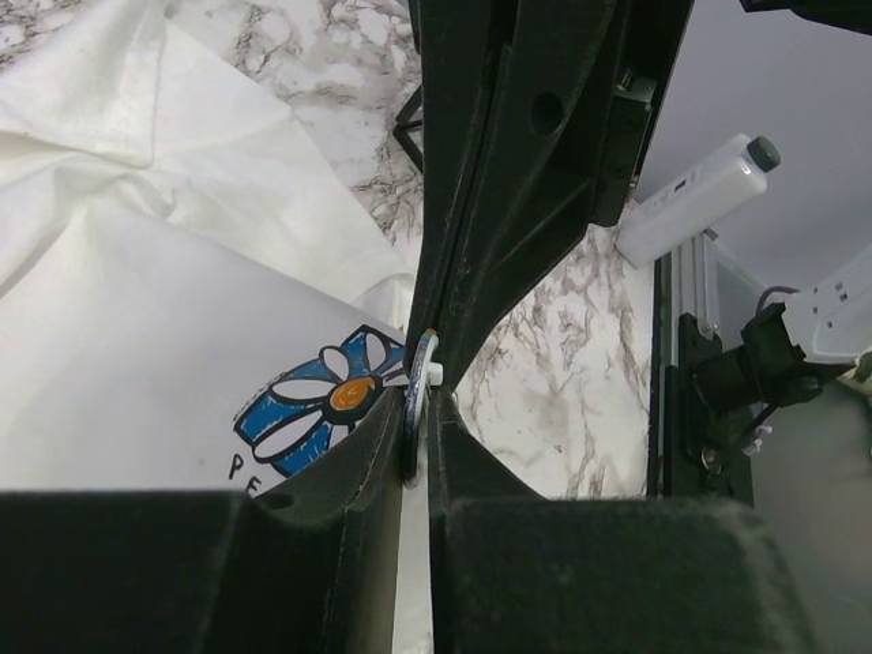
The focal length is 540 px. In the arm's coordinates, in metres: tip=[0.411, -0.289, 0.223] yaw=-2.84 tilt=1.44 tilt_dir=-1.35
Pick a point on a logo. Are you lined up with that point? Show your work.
Logo: pixel (309, 408)
Going straight down, the gripper lands at: (416, 400)
Offset right in the picture ≈ -0.015 m
Offset up in the picture ≈ 0.014 m
Picture right, in the arm's axes = (cos(yaw), sin(yaw)) = (cos(-2.84), sin(-2.84)) = (-0.955, -0.297)
Picture up, in the arm's axes = (-sin(yaw), cos(yaw)) = (0.297, -0.955)
Move = offset right × picture right + offset up × picture up = -0.015 × (-0.955, -0.297) + 0.014 × (0.297, -0.955) = (0.018, -0.009) m
Goal = tip + move = (0.411, -0.289) + (0.018, -0.009) = (0.429, -0.298) m
Length of the move = √(0.018² + (-0.009)²) = 0.02012 m
Lined up (within 0.02 m)? 0.02012 ≥ 0.02, so no
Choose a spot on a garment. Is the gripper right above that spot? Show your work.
Garment: pixel (173, 214)
Going straight down, the gripper lands at: (416, 400)
Offset right in the picture ≈ -0.084 m
Offset up in the picture ≈ 0.186 m
Picture right, in the arm's axes = (cos(yaw), sin(yaw)) = (cos(-2.84), sin(-2.84)) = (-0.955, -0.297)
Picture up, in the arm's axes = (-sin(yaw), cos(yaw)) = (0.297, -0.955)
Move = offset right × picture right + offset up × picture up = -0.084 × (-0.955, -0.297) + 0.186 × (0.297, -0.955) = (0.135, -0.153) m
Goal = tip + move = (0.411, -0.289) + (0.135, -0.153) = (0.546, -0.442) m
Length of the move = √(0.135² + (-0.153)²) = 0.204 m
Lined up (within 0.02 m)? 0.204 ≥ 0.02, so no
